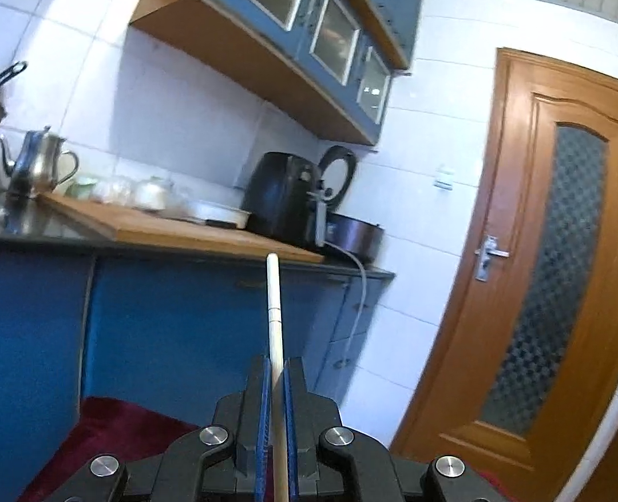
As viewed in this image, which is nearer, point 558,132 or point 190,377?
point 190,377

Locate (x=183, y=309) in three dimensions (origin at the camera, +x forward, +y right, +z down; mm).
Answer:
(567, -211, 98)

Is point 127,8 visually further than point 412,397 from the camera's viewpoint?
No

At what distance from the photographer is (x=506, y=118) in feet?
4.137

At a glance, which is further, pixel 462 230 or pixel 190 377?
pixel 462 230

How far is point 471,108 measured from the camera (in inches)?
53.34

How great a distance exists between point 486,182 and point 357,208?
1.921 feet

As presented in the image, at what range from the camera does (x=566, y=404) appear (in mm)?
1044

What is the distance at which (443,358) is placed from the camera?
131.6cm

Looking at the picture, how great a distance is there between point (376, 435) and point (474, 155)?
1.302 metres

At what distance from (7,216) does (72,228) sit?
0.321ft

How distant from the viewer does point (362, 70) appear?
1255 mm

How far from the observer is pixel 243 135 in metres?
1.258

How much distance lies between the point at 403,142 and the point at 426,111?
0.188 m

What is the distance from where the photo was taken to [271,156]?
111.4 centimetres

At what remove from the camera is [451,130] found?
1.397 metres

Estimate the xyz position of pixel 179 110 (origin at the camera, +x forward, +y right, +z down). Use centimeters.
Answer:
(99.5, -39.7, -44.8)
